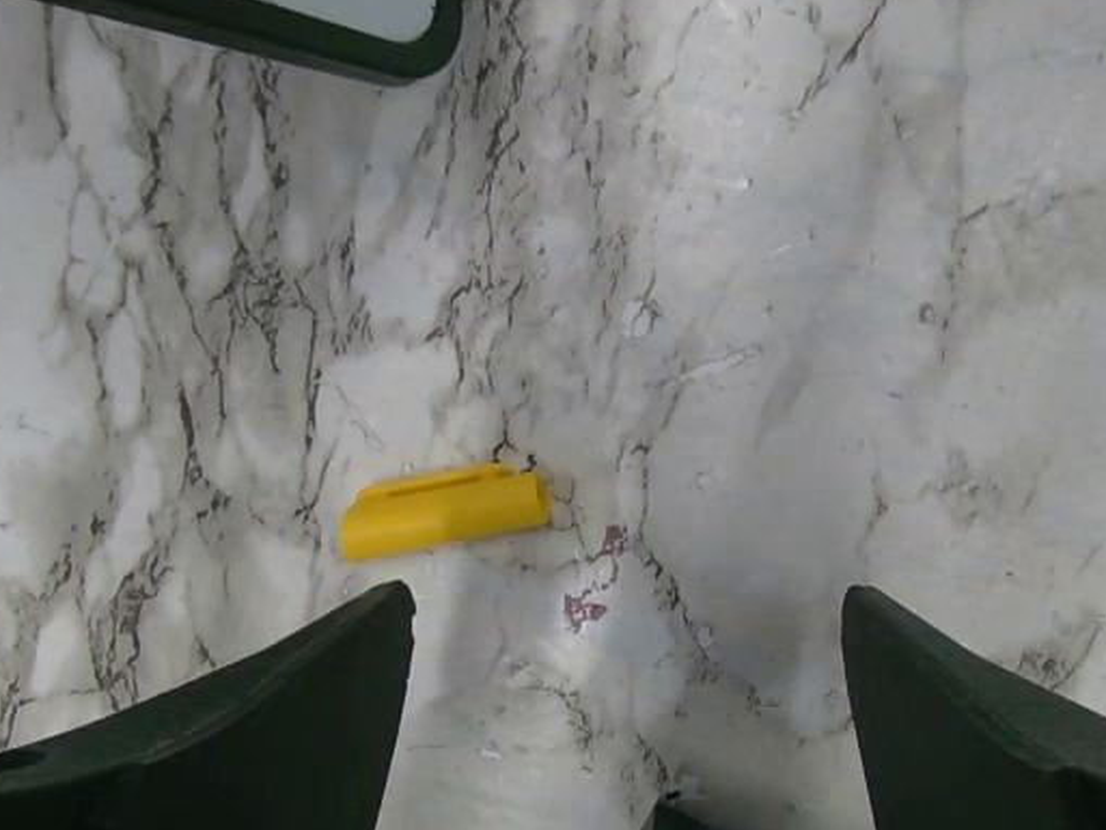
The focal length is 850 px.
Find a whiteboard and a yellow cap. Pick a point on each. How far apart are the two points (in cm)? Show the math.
Whiteboard: at (386, 5), depth ≈ 12.9 cm
Yellow cap: at (481, 501), depth ≈ 16.8 cm
Gap across the image ≈ 7.7 cm
Depth gap = 16.8 - 12.9 = 3.9 cm
Straight-line distance = √(gap across the image² + depth gap²) = √(7.7² + 3.9²) = 8.6 cm
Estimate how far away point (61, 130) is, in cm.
16.9
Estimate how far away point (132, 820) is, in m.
0.070
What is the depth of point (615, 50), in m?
0.161
